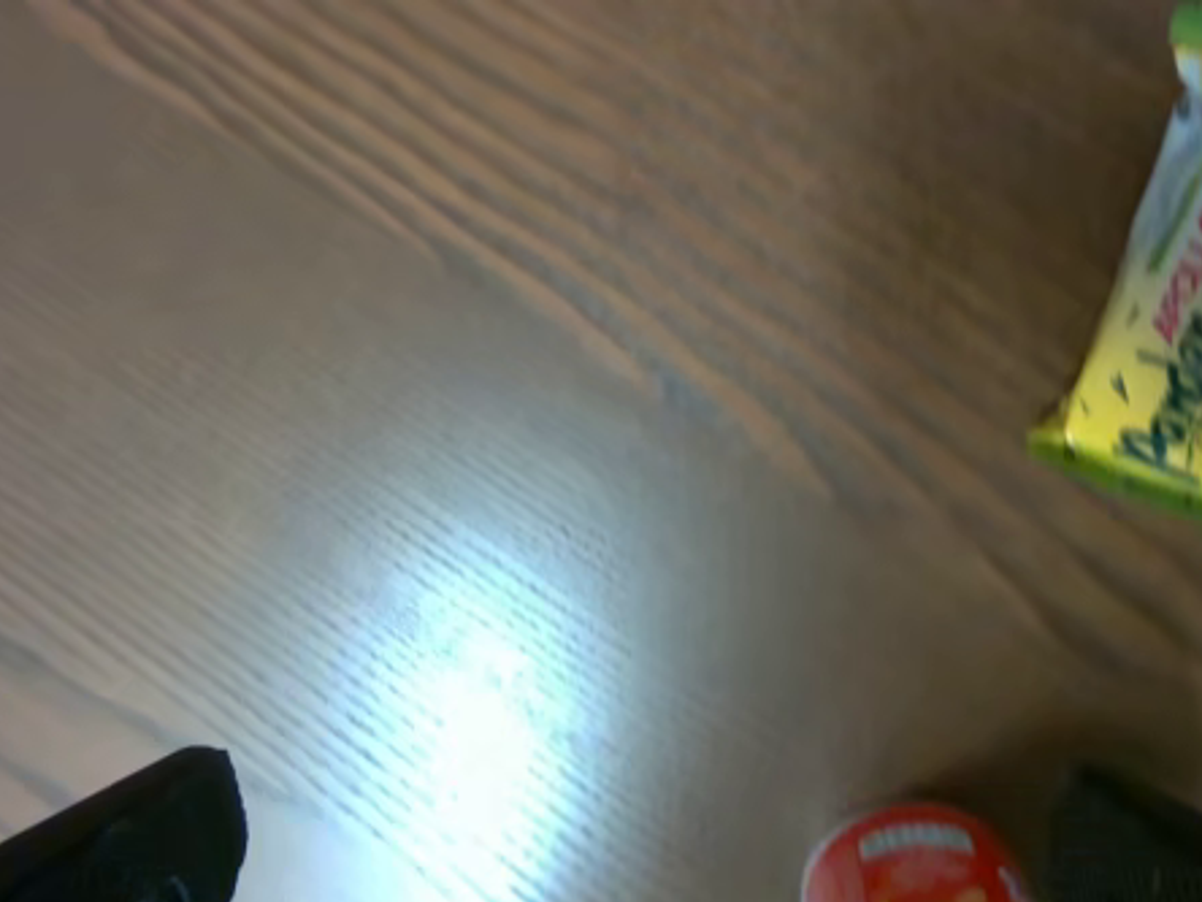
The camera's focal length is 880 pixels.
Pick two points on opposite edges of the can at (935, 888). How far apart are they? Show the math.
Real span ≈ 6.3 cm
Endpoints: (802, 888), (1024, 888)
Apparent span = 1024 - 802 = 222 px
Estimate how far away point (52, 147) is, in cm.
27.7
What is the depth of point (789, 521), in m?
0.26
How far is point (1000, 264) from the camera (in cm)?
24.3
